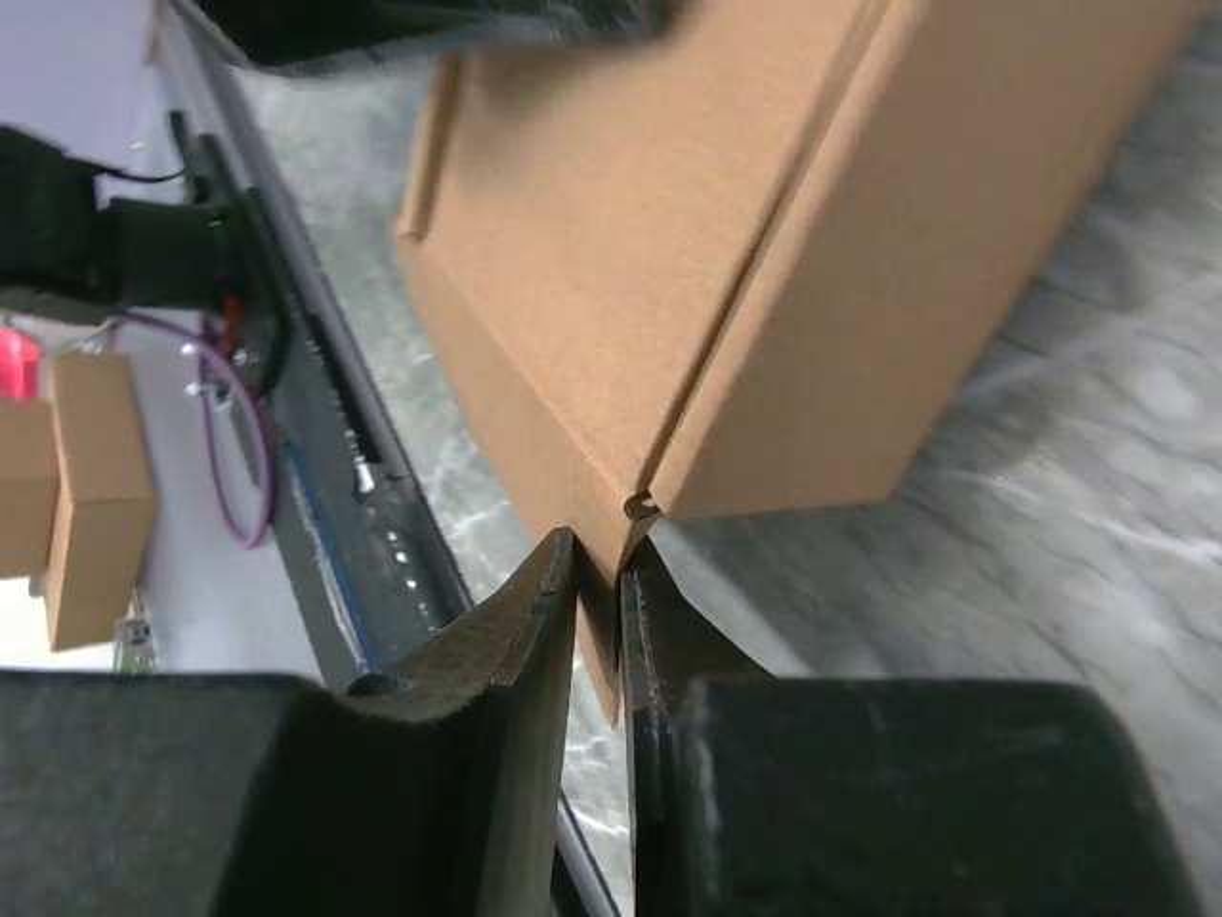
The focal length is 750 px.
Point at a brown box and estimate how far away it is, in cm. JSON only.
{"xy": [107, 495], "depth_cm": 64.9}
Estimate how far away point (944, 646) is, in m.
0.149
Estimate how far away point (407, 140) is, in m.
0.303
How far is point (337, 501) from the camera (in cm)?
37.0
